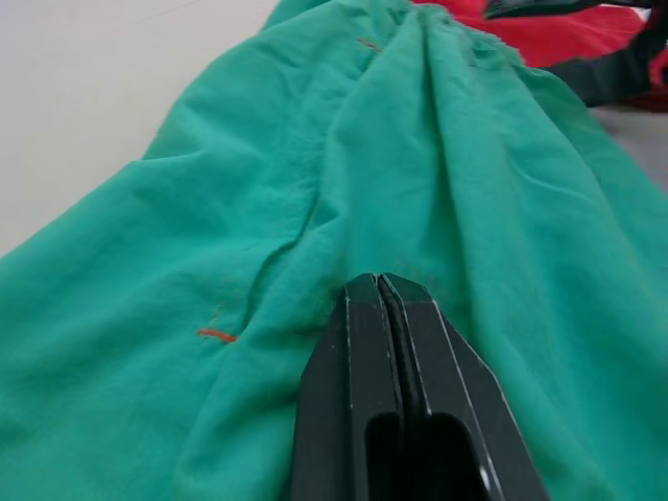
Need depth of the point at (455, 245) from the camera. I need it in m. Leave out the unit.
0.111
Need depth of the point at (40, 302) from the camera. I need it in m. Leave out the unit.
0.080
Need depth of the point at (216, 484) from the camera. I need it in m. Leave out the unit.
0.065
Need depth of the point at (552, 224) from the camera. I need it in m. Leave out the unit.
0.119
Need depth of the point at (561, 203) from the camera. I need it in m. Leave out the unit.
0.123
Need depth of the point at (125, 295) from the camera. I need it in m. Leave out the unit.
0.085
